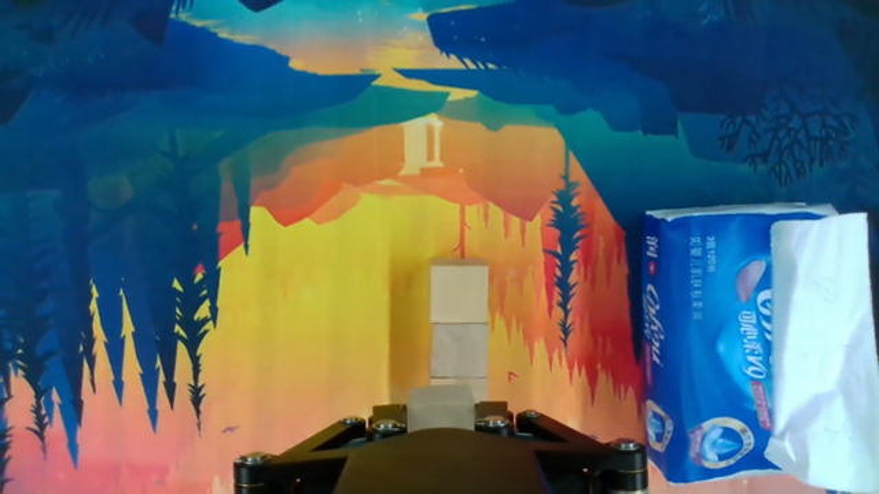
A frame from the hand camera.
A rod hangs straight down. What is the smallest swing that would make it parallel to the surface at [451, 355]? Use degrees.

87°

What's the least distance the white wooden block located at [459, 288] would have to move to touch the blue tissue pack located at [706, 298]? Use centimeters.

8.6 cm

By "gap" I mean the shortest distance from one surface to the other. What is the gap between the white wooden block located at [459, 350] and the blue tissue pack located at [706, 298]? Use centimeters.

8.6 cm

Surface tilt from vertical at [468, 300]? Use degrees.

87°

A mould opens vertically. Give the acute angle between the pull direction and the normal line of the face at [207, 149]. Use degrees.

0°

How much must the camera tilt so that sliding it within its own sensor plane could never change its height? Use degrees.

8°

